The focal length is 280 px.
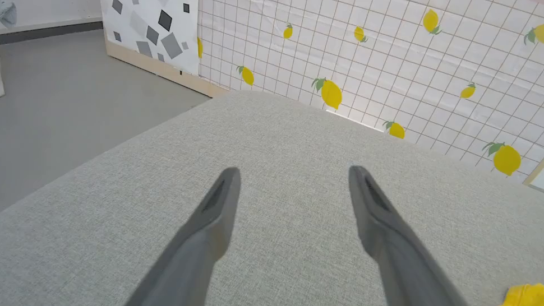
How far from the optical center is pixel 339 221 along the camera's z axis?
10.05 inches

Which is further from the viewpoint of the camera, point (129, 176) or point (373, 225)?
point (129, 176)

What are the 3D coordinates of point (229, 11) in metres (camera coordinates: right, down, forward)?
(-0.151, -0.506, 0.980)

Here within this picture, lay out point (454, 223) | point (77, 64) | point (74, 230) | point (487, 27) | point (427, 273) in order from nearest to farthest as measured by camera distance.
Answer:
1. point (427, 273)
2. point (74, 230)
3. point (454, 223)
4. point (487, 27)
5. point (77, 64)

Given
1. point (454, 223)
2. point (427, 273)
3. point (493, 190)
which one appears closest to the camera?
point (427, 273)

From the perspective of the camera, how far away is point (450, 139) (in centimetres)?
85.3

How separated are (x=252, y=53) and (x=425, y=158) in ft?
2.597

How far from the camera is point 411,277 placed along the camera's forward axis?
0.203 feet

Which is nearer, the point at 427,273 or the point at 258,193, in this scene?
the point at 427,273

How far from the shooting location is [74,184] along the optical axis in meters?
0.268

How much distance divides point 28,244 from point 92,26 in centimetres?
195.1

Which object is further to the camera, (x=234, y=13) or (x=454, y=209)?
(x=234, y=13)

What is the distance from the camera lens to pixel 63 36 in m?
1.603

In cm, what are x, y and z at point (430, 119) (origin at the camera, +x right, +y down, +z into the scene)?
(50.8, -10.8, 85.0)

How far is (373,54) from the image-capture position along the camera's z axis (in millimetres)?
838

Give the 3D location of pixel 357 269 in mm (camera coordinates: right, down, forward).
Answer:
(70, 94, 217)

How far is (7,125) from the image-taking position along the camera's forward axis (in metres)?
0.913

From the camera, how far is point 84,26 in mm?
1664

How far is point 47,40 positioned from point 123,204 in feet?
6.053

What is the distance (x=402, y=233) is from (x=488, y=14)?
2.901 ft

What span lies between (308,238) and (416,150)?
0.874 feet

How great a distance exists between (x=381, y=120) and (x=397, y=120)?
0.054 m

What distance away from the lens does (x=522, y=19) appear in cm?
64.2
